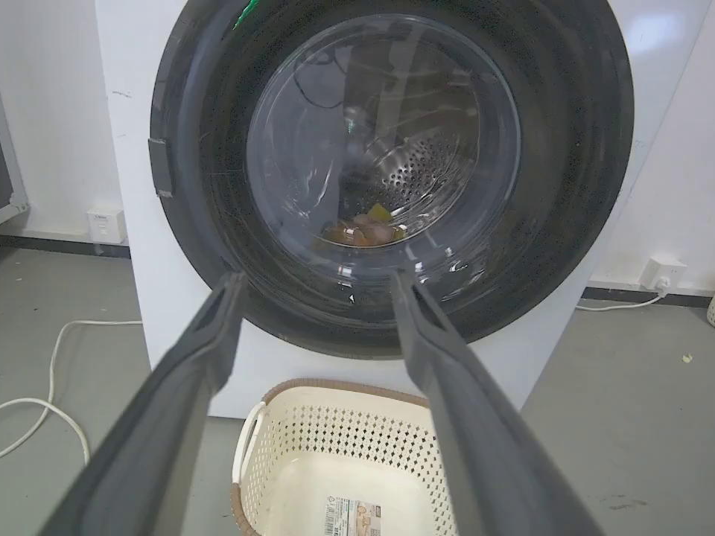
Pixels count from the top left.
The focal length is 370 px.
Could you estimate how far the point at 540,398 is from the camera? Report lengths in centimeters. The depth is 80.2 cm.
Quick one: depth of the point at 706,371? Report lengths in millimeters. Its depth is about 944 mm.
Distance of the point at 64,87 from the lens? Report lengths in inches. It's 32.3 in away.
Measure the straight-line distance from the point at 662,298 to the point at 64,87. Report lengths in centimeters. ~181.4 cm
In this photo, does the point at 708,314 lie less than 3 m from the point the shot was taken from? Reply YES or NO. YES
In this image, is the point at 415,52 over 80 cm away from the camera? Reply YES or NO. NO
